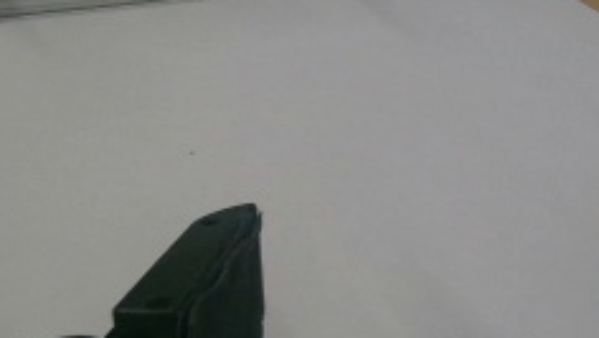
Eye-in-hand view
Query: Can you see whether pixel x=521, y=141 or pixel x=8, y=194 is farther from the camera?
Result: pixel x=521, y=141
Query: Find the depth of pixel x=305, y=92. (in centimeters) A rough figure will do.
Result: 27
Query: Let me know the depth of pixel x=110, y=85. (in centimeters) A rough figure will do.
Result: 25
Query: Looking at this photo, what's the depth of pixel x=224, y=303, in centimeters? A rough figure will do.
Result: 8
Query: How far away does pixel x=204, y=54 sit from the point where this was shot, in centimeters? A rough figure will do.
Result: 28
